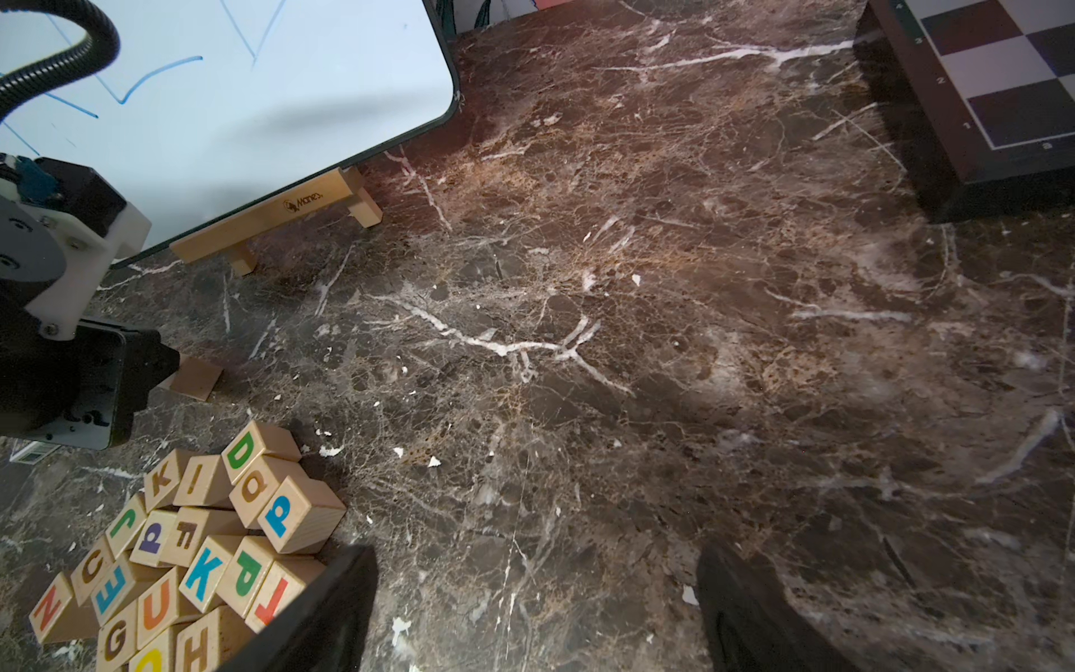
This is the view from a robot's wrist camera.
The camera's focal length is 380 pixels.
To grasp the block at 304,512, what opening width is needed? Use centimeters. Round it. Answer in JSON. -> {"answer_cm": 4}
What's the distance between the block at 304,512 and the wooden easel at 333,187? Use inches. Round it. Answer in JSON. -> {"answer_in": 9}
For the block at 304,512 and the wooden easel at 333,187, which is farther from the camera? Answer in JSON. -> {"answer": "wooden easel"}
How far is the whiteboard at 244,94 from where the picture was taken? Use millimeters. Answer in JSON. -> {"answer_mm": 281}
